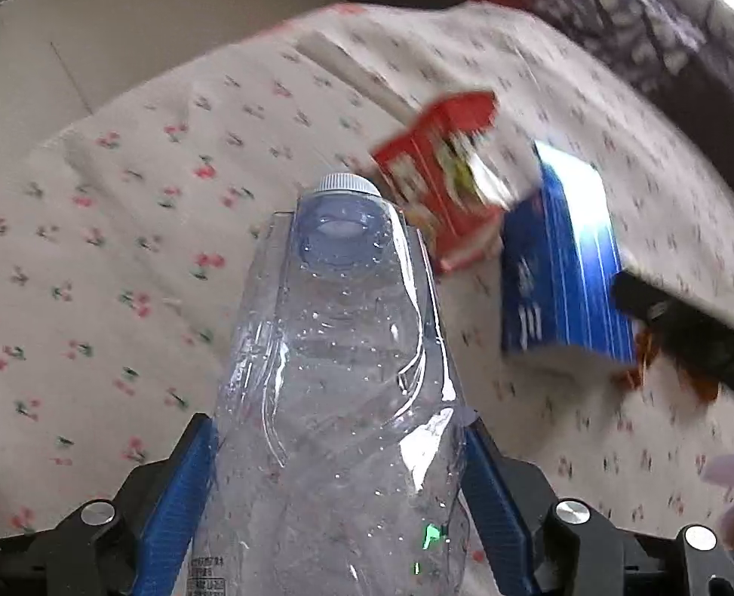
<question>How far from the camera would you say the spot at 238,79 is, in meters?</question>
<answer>Maybe 0.295 m.</answer>
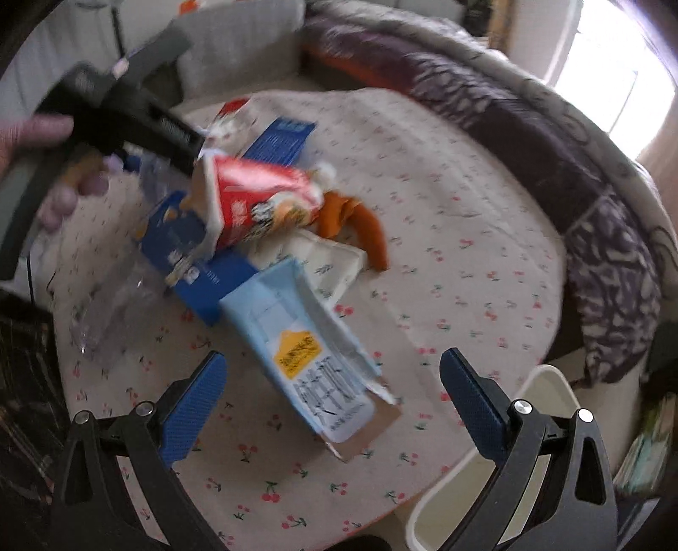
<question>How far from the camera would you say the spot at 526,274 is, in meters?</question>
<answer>Maybe 0.237 m.</answer>
